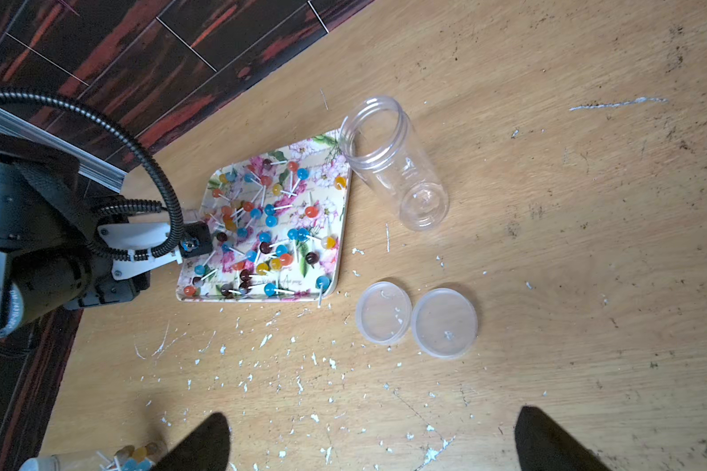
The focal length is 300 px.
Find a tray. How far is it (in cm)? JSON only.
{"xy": [337, 250], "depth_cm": 32.5}
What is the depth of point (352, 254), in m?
0.333
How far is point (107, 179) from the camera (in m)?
0.780
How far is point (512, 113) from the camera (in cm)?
29.2
